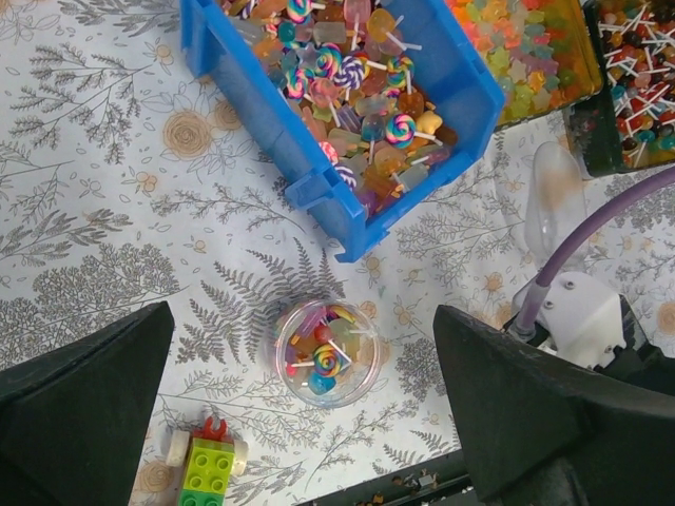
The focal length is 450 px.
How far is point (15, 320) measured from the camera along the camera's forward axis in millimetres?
327

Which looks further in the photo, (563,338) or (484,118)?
(484,118)

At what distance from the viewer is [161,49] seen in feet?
1.207

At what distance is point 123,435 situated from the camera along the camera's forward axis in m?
0.108

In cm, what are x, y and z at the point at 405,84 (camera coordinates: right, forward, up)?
(5.4, 37.1, 13.5)

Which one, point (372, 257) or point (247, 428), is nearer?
point (247, 428)

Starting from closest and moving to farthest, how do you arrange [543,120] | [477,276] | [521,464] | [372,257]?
1. [521,464]
2. [372,257]
3. [477,276]
4. [543,120]

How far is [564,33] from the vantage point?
0.465 meters

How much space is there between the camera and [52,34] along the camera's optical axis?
13.42 inches

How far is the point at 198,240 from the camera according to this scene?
374 millimetres

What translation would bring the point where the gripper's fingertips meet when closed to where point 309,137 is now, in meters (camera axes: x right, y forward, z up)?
(-0.006, 0.141, 0.094)

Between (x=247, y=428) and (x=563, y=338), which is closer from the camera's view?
(x=563, y=338)

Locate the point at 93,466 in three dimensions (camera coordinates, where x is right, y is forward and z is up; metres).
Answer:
(-0.052, 0.092, -0.046)

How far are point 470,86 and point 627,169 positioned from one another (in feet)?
0.720

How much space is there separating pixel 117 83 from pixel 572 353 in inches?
15.17

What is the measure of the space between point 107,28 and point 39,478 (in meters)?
0.383

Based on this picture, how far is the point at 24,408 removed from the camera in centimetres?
6.9

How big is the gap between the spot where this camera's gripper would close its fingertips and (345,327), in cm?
22.8

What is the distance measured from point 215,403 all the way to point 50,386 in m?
0.320

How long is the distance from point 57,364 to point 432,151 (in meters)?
0.351

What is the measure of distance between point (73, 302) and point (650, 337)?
596 mm

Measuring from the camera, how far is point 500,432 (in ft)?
0.331

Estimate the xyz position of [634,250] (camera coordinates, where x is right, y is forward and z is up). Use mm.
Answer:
(332, 530, 3)

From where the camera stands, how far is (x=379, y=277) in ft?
1.401

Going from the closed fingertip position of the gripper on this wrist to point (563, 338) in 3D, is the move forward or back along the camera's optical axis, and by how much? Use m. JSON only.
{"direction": "forward", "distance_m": 0.134}

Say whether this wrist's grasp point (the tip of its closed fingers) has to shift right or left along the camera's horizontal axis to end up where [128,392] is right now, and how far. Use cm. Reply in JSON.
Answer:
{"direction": "left", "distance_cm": 4.0}

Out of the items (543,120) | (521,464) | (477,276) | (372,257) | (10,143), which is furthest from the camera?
(543,120)
